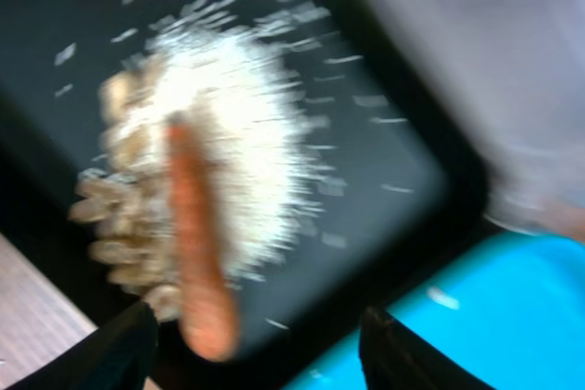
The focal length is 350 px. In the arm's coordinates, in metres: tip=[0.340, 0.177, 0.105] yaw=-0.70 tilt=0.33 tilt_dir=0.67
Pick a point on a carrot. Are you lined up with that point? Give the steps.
Carrot: pixel (208, 307)
Where the gripper would land: (245, 233)
Offset right in the image ≈ -0.018 m
Offset up in the image ≈ -0.030 m
Image right, in the arm's axes = (cos(yaw), sin(yaw)) = (cos(-0.70), sin(-0.70)) = (0.765, -0.644)
Image up, in the arm's axes = (-sin(yaw), cos(yaw)) = (0.644, 0.765)
Move = offset right × image right + offset up × image up = -0.018 × (0.765, -0.644) + (-0.030) × (0.644, 0.765) = (-0.033, -0.011) m
Goal = tip + move = (0.340, 0.177) + (-0.033, -0.011) = (0.307, 0.166) m
Length of the move = √((-0.033)² + (-0.011)²) = 0.035 m
Lined up (within 0.02 m)? 0.035 ≥ 0.02, so no
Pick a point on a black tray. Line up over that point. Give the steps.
Black tray: pixel (5, 139)
Where the gripper would land: (245, 233)
Offset right in the image ≈ -0.128 m
Offset up in the image ≈ 0.051 m
Image right, in the arm's axes = (cos(yaw), sin(yaw)) = (cos(-0.70), sin(-0.70)) = (0.765, -0.644)
Image up, in the arm's axes = (-sin(yaw), cos(yaw)) = (0.644, 0.765)
Move = offset right × image right + offset up × image up = -0.128 × (0.765, -0.644) + 0.051 × (0.644, 0.765) = (-0.065, 0.121) m
Goal = tip + move = (0.340, 0.177) + (-0.065, 0.121) = (0.275, 0.298) m
Length of the move = √((-0.065)² + 0.121²) = 0.137 m
Already lined up (within 0.02 m)? 0.137 ≥ 0.02, so no
